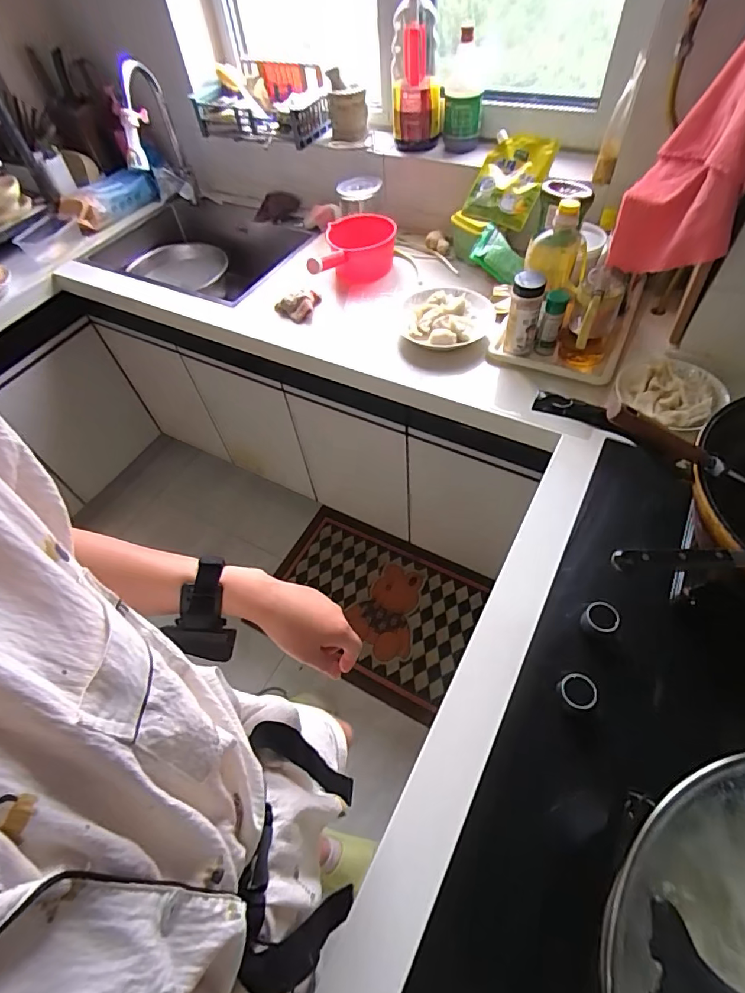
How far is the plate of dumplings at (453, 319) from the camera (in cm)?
103.2
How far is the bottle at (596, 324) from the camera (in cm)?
87.2
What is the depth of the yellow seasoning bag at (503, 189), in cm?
111.0
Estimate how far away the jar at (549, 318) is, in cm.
91.5
